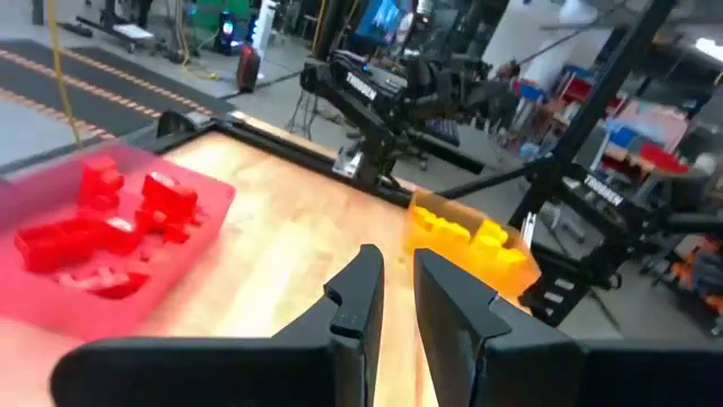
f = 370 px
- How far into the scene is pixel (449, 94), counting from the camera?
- Maybe 66.2 centimeters.
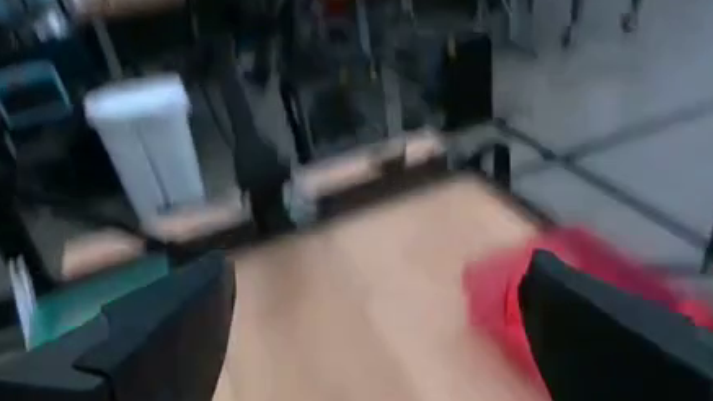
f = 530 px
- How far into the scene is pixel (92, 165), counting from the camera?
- Maybe 269.4 centimeters.
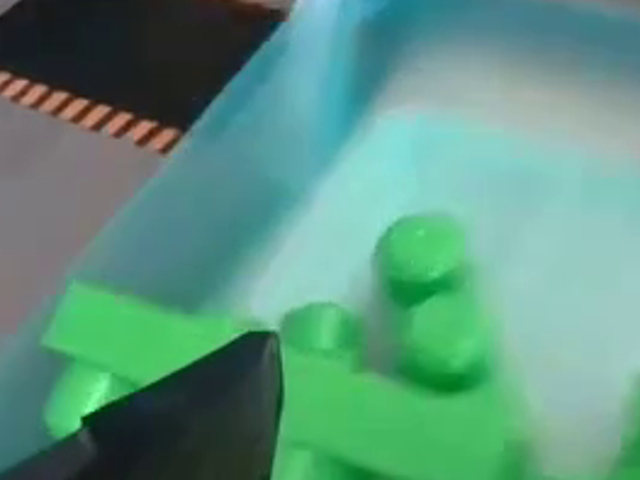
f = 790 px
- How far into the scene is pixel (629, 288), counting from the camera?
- Maybe 24.7 centimeters.
